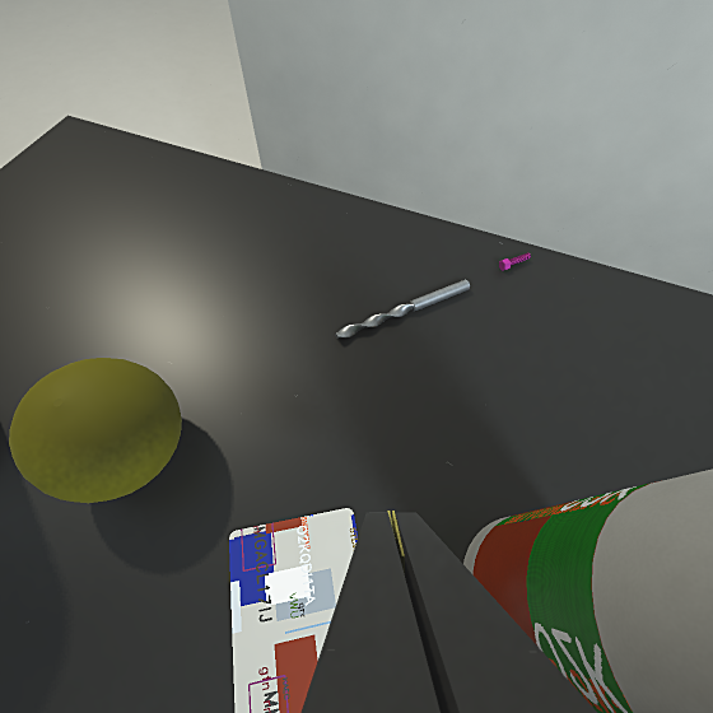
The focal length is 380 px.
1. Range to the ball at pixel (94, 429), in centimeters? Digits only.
12.8
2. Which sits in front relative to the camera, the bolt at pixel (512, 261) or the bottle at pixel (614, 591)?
bottle
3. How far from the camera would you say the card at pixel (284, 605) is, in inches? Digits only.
5.9
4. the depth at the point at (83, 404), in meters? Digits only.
0.129
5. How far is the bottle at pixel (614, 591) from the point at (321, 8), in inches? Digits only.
21.4
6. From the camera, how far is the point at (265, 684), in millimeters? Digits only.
139
